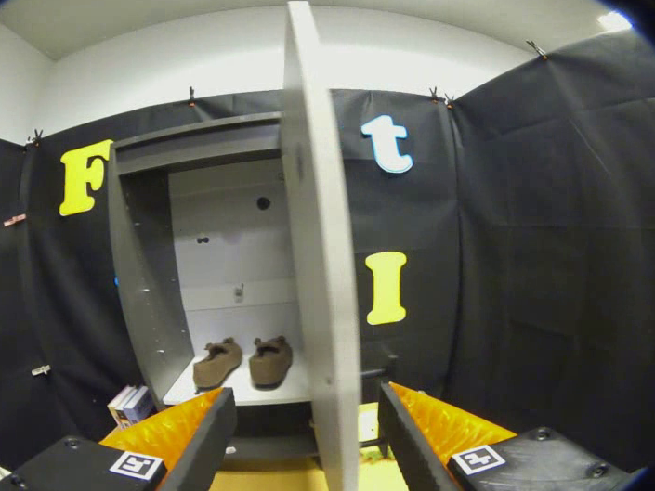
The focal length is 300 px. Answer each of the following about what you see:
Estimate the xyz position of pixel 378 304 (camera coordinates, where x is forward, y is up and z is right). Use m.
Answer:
(1.006, -0.229, 0.175)

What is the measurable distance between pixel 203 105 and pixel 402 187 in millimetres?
764

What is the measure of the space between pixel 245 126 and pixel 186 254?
0.461 m

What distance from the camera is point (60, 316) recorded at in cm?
74.8

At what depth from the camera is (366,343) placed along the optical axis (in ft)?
3.292

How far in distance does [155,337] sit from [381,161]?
90.7cm

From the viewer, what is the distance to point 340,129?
3.198ft

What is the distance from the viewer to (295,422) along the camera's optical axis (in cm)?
67.7

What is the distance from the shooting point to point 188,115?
858 millimetres

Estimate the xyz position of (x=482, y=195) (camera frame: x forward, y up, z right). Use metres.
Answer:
(0.983, 0.213, 0.557)

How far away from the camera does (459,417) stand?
0.305 ft

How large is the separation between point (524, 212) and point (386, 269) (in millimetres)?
519

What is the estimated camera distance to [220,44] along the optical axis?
0.912m

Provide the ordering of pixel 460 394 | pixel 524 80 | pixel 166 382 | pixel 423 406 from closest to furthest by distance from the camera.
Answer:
pixel 423 406 < pixel 166 382 < pixel 524 80 < pixel 460 394

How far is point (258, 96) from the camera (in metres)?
0.916

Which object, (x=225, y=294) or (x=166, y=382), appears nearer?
(x=166, y=382)

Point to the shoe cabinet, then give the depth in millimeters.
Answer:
(142, 290), 536 millimeters

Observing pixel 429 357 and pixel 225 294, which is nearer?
pixel 225 294
